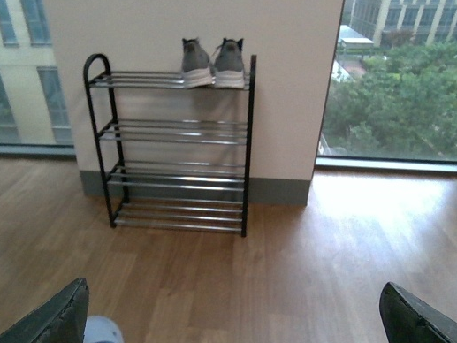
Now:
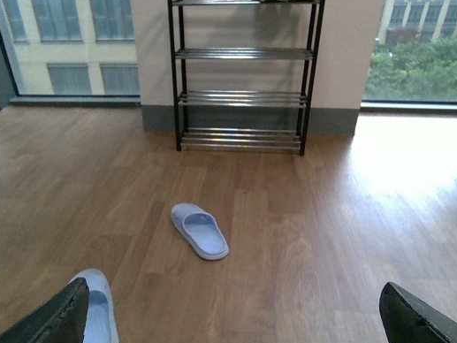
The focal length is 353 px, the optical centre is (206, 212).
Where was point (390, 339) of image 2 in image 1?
on the gripper
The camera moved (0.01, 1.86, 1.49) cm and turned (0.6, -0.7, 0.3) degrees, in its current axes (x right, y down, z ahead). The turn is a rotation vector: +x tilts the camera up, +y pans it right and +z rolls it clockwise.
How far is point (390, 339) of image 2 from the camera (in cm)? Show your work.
Same point in image 1: it moves with the camera, so can't triangulate
Depth ≈ 9.7 cm
